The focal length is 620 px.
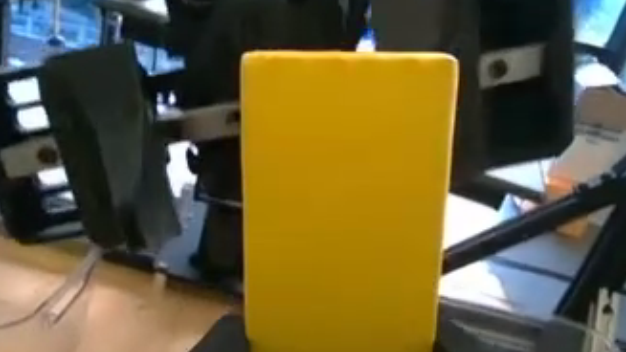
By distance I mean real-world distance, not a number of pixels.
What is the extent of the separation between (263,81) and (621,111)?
11.138 ft

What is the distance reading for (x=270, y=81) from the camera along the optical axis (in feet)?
0.284

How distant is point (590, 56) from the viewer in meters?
3.495

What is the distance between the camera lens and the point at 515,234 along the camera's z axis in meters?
0.588

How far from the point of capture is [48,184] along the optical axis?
0.713 ft

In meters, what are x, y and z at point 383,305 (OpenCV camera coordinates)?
(0.010, 0.019, 0.090)

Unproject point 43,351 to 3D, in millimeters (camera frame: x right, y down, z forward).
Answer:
(-219, 142, 478)

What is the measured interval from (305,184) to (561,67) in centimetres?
13.7

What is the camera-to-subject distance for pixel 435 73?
0.283 ft

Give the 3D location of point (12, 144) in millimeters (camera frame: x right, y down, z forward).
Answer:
(-99, -10, 201)

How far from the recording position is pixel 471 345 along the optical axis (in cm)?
9.0

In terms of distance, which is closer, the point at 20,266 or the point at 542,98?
the point at 542,98

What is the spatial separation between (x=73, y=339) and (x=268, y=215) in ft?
1.600

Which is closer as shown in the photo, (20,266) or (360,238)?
(360,238)

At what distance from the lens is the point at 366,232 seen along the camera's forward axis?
3.48 inches

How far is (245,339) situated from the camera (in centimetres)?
9.1

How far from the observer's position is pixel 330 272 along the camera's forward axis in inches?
3.52

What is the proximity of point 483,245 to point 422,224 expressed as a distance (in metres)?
0.531

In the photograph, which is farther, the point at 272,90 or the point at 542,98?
the point at 542,98

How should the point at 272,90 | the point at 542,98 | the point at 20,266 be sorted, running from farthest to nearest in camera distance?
the point at 20,266 → the point at 542,98 → the point at 272,90

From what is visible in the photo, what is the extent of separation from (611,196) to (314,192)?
55.2 centimetres

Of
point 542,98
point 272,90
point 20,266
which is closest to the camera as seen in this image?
point 272,90
